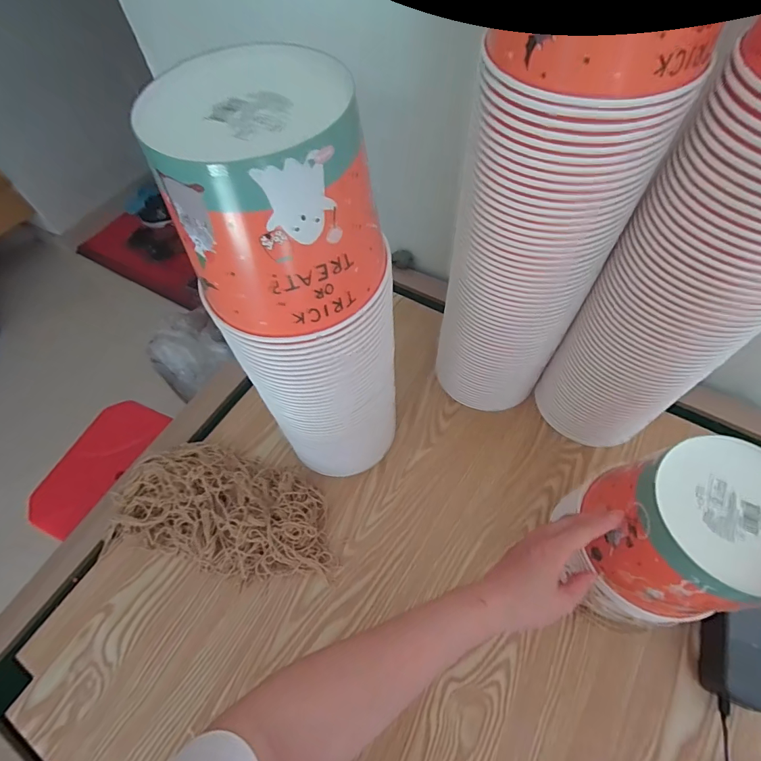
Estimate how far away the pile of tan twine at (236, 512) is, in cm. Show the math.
Opposite edges: (118, 491), (334, 562)
Physical span ≈ 31.2 cm
Span in pixels = √((334 - 118)² + (562 - 491)²) = 227 px
Focal length ≈ 410 px
Depth = focal length · physical span / span in pixels = 410 · 31.2 / 227 = 56.4 cm
